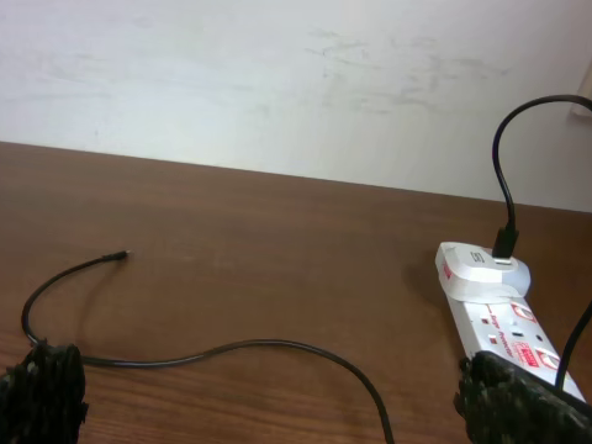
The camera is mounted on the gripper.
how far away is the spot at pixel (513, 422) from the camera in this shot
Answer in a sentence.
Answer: The estimated depth of the spot at pixel (513, 422) from the camera is 8.0 cm.
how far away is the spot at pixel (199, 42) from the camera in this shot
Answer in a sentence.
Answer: The estimated depth of the spot at pixel (199, 42) from the camera is 54.6 cm.
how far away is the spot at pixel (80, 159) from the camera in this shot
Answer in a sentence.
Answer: The estimated depth of the spot at pixel (80, 159) from the camera is 60.5 cm.
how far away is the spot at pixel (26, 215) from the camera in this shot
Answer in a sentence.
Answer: The estimated depth of the spot at pixel (26, 215) from the camera is 45.1 cm.
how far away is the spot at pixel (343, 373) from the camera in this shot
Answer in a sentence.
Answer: The estimated depth of the spot at pixel (343, 373) from the camera is 30.7 cm.
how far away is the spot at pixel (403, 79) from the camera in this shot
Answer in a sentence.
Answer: The estimated depth of the spot at pixel (403, 79) from the camera is 55.1 cm.
